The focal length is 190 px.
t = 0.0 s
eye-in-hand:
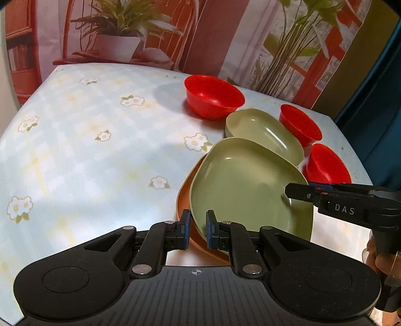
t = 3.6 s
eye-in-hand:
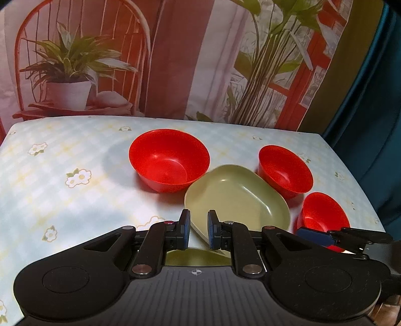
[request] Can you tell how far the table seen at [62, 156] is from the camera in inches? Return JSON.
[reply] {"result_in": 10.9}
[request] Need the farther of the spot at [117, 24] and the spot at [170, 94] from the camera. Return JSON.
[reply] {"result": "spot at [170, 94]"}
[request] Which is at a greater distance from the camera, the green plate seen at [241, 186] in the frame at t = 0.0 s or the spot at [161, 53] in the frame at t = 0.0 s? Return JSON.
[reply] {"result": "spot at [161, 53] in the frame at t = 0.0 s"}
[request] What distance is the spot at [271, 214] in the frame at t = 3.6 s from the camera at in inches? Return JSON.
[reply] {"result_in": 11.0}
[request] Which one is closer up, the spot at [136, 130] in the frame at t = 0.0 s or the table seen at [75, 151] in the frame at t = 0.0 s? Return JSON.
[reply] {"result": "table seen at [75, 151] in the frame at t = 0.0 s"}
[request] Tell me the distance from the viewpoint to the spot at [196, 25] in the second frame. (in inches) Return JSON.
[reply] {"result_in": 12.9}
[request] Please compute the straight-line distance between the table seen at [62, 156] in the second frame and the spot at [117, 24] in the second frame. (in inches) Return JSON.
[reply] {"result_in": 11.9}
